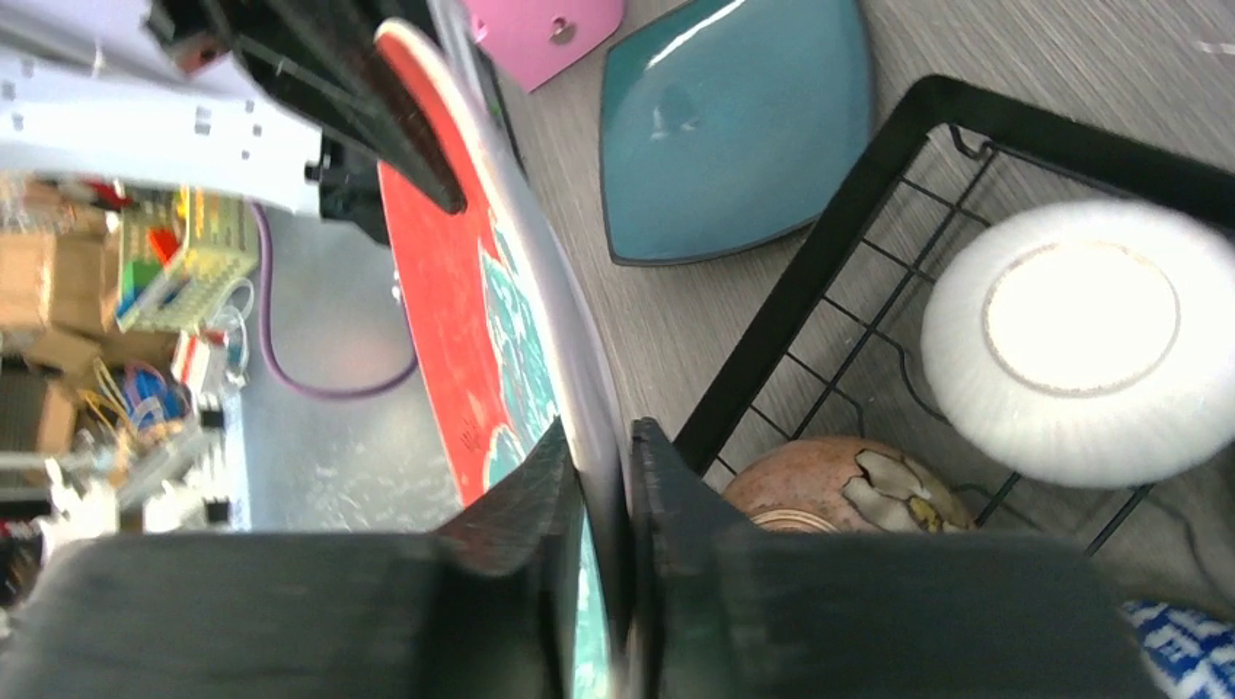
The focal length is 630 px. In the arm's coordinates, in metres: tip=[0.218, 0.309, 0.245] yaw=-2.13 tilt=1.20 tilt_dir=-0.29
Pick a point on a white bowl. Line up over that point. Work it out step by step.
White bowl: at (1078, 324)
Going straight down, the gripper lands at: (816, 457)
Gap right in the picture ≈ 0.099 m
Gap up in the picture ≈ 0.041 m
Picture right, in the arm's axes = (cos(yaw), sin(yaw)) = (cos(-2.13), sin(-2.13)) = (-0.531, -0.848)
Picture up, in the arm's axes = (-sin(yaw), cos(yaw)) = (0.848, -0.531)
Move = gap right * picture right + gap up * picture up = 0.099 * (-0.531, -0.848) + 0.041 * (0.848, -0.531) = (-0.018, -0.106) m
Goal = tip + move = (0.218, 0.309) + (-0.018, -0.106) = (0.200, 0.203) m
Length of the move = sqrt((-0.018)^2 + (-0.106)^2) = 0.108 m
Already lined up (within 0.02 m)? 0.108 >= 0.02, so no
